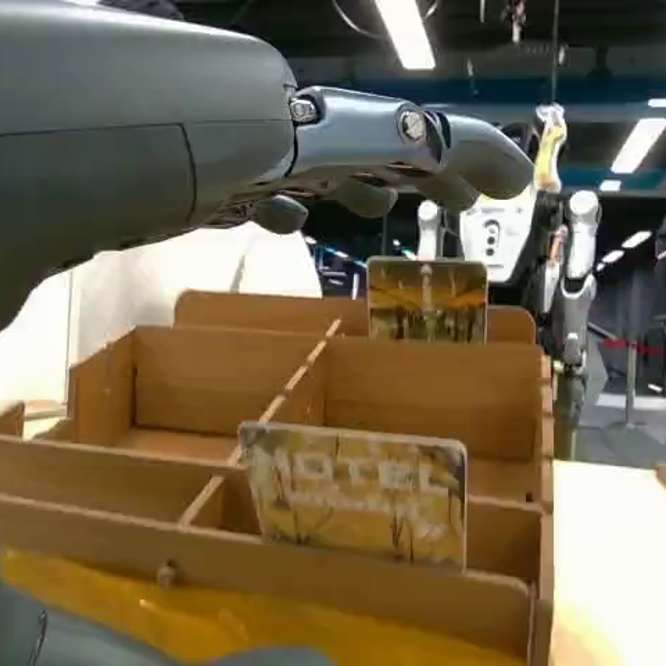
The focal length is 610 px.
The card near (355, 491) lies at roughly 0.144 m from the camera.
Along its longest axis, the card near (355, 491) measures 0.053 m.
